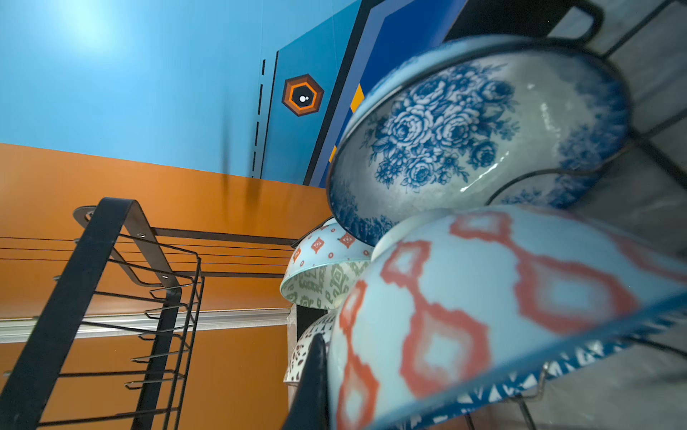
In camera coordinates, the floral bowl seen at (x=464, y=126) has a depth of 11.3 cm.
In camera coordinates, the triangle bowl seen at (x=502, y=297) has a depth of 4.8 cm.
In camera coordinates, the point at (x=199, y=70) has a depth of 23.8 cm.
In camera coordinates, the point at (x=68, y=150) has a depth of 28.4 cm.
